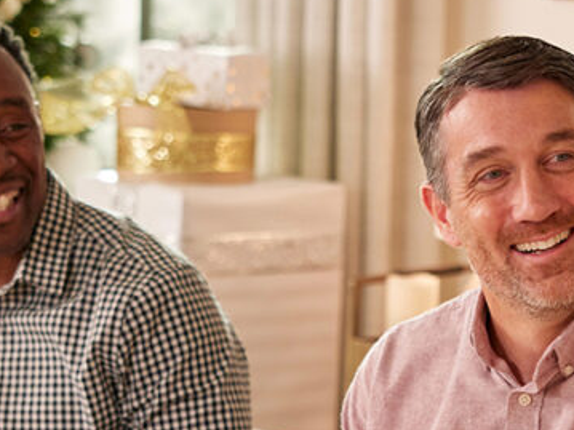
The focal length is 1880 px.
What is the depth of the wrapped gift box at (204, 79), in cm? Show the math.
Edge pixels: (137, 72), (269, 81)
Actual span ~ 40.2 cm
Span in pixels = sqrt((269 - 137)**2 + (81 - 72)**2) = 132 px
Distance = focal length * actual span / span in pixels = 1880 * 40.2 / 132 = 572.5 cm
